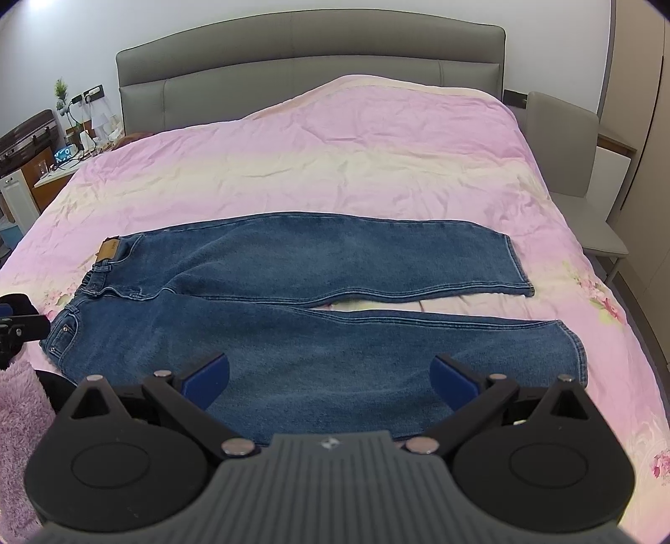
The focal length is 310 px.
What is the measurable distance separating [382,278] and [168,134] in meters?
0.942

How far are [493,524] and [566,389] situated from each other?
0.057 meters

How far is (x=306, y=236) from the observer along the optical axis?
55.6cm

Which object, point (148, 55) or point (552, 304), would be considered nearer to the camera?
point (552, 304)

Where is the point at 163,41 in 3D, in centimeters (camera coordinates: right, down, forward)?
(-77.5, -108.5, 92.8)

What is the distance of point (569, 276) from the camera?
46.0 centimetres

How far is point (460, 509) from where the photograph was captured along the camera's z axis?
3.7 cm

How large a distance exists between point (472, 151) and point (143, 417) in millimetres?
935

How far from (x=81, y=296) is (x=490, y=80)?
1.515 m

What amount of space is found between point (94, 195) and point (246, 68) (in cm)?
76.8

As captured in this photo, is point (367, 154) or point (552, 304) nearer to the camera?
point (552, 304)

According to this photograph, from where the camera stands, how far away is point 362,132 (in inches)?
33.07

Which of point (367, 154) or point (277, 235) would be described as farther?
point (367, 154)

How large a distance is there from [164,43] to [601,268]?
7.676 ft

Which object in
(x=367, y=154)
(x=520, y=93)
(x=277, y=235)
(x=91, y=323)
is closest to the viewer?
(x=91, y=323)

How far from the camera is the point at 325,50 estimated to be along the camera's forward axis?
0.989 m

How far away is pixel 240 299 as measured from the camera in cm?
44.6

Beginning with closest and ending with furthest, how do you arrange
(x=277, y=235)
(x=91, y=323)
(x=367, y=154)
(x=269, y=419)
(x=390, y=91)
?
(x=269, y=419) < (x=91, y=323) < (x=277, y=235) < (x=367, y=154) < (x=390, y=91)

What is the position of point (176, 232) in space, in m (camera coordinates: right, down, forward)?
(-0.325, -0.100, 0.572)

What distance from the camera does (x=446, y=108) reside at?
0.869 meters

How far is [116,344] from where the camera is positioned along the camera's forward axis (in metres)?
0.373

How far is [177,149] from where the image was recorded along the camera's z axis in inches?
33.40

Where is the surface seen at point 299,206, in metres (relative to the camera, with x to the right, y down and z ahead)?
(-0.073, -0.152, 0.619)
